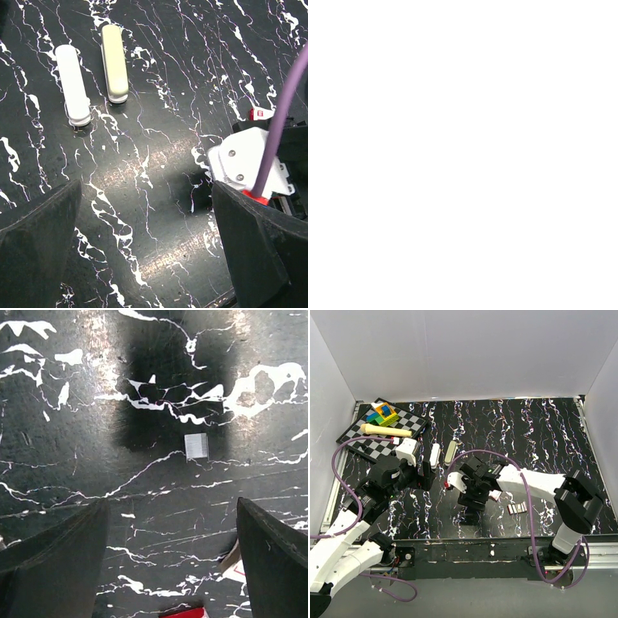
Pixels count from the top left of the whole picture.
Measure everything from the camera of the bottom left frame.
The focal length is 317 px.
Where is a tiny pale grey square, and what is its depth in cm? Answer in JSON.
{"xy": [197, 446], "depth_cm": 18.0}
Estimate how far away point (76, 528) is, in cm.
10.3
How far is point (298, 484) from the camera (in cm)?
19.1
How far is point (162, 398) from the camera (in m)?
0.168
